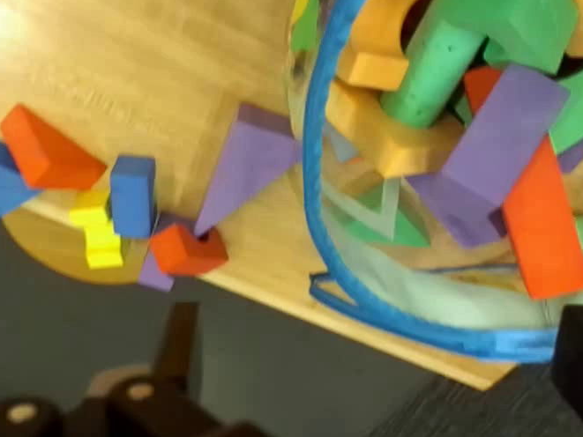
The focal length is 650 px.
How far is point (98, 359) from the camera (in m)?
2.21
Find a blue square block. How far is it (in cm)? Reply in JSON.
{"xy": [132, 171], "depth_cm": 60.4}
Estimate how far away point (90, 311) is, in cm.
205.1
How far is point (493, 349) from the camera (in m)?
0.42
